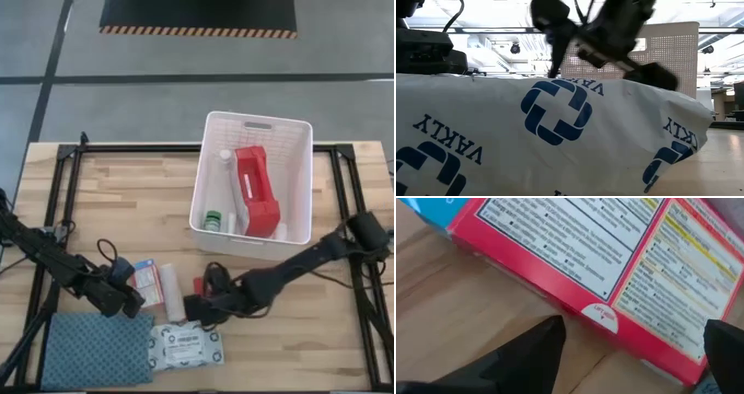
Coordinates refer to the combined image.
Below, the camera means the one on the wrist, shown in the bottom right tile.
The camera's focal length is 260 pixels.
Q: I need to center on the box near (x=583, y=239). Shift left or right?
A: left
